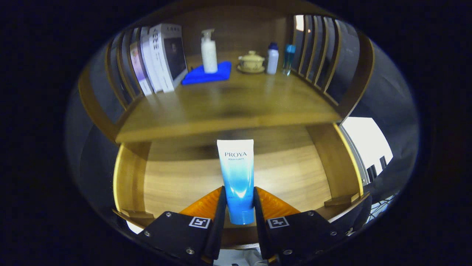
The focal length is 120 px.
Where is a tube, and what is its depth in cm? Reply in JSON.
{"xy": [236, 177], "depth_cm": 12.1}
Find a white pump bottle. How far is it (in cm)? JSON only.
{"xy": [209, 51], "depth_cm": 24.7}
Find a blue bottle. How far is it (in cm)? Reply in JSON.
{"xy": [289, 58], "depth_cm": 29.7}
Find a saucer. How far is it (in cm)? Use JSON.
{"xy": [251, 71], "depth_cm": 31.4}
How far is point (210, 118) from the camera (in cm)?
20.7
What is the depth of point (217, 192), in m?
0.124
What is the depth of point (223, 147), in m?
0.120
